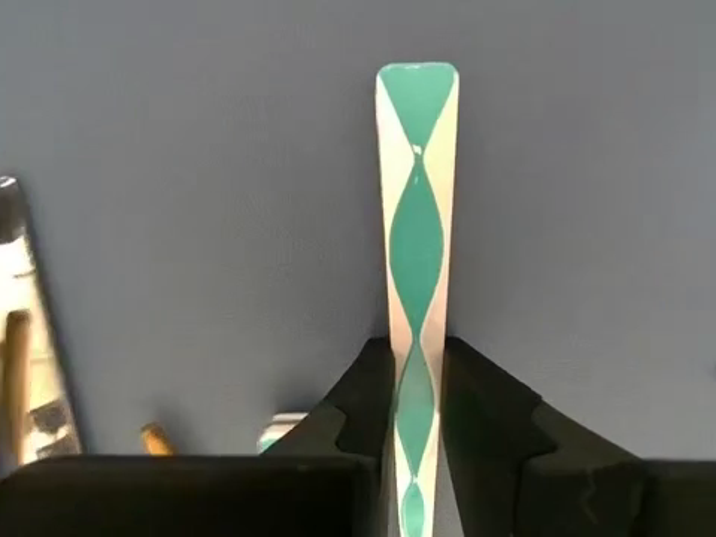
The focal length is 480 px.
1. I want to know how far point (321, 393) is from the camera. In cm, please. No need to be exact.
12 cm
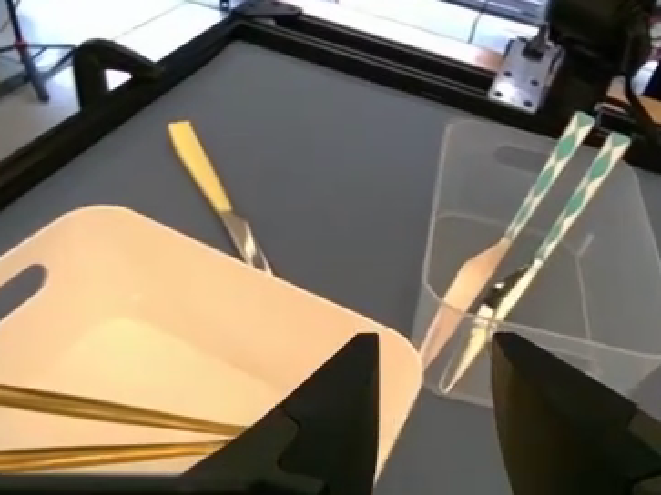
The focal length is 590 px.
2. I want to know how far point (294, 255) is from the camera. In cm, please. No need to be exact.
42 cm
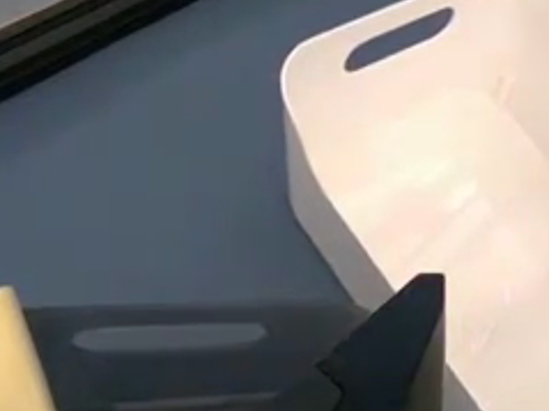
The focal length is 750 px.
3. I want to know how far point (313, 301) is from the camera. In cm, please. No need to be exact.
31 cm
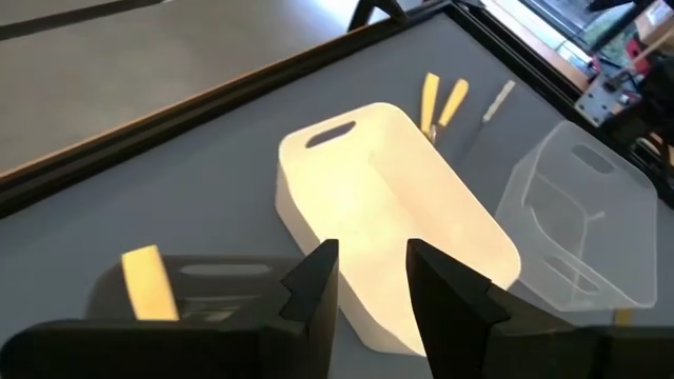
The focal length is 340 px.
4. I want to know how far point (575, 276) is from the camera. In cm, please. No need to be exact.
32 cm
